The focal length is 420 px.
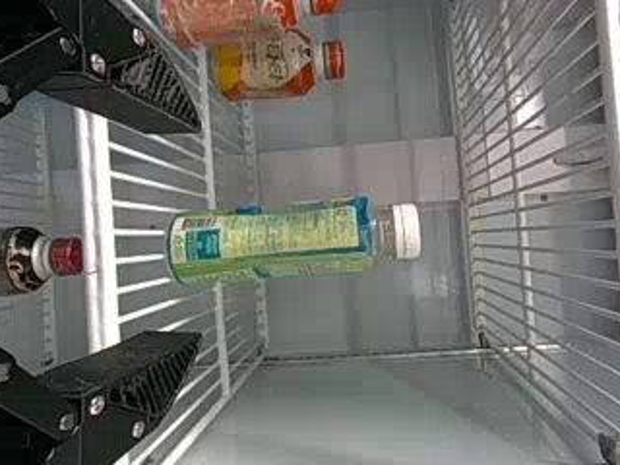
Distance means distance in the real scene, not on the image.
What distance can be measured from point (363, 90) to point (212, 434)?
0.45 metres

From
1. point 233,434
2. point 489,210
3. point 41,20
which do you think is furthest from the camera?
point 489,210

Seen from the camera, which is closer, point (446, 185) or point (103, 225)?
point (103, 225)

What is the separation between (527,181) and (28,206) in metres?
0.66

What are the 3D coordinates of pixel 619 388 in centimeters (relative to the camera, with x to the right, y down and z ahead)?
(27.6, 14.0, 35.2)

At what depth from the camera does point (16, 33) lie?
112 mm

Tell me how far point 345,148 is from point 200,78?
0.22 metres

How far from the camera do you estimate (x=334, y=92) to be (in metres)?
0.57

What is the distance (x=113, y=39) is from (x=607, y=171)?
1.870 ft

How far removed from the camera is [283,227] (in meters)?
0.29

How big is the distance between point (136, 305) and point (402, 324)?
0.35 meters

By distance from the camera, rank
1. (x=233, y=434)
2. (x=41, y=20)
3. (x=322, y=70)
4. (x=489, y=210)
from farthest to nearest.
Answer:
1. (x=489, y=210)
2. (x=322, y=70)
3. (x=233, y=434)
4. (x=41, y=20)

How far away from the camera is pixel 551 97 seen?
20.45 inches

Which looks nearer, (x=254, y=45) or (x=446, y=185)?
(x=254, y=45)

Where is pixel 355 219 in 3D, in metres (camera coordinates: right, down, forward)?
(0.032, -0.009, 0.289)

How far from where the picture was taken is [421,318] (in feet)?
1.84

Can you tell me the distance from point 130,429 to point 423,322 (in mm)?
476

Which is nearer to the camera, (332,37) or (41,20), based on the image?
(41,20)

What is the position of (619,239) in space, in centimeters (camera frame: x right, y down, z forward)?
(15.7, 0.3, 20.0)

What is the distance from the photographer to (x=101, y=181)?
236 millimetres

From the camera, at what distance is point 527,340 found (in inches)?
14.10

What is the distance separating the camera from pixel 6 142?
0.57 metres

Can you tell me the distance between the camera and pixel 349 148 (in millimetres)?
554
